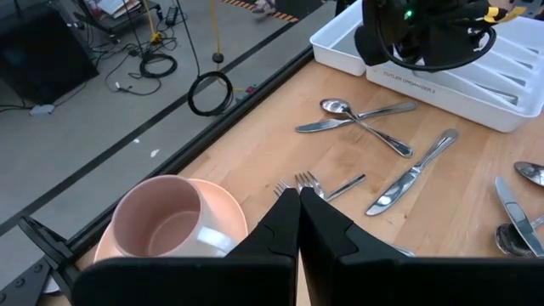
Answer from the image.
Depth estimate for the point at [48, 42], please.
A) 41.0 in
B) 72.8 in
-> B
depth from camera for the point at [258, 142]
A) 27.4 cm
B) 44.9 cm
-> B
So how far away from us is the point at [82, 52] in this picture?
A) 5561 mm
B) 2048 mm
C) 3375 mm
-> B
